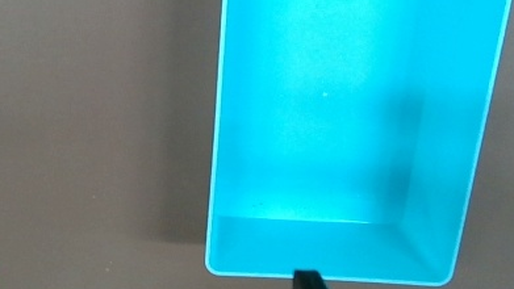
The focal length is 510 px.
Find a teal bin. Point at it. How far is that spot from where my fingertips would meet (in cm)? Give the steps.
Where the fingertips would meet: pixel (148, 280), depth ≈ 16.4 cm
Teal bin: pixel (360, 44), depth ≈ 53.2 cm
Ahead = object depth - fingertip depth = 53.2 - 16.4 = 36.8 cm
Right of the fingertips ≈ 19.8 cm
Down from the fingertips ≈ -11.4 cm
Total distance = √(ahead² + right² + down²) = √(36.8² + 19.8² + (-11.4)²) = 43.3 cm
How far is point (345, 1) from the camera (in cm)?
52.3
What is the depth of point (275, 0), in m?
0.525
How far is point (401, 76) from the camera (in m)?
0.538
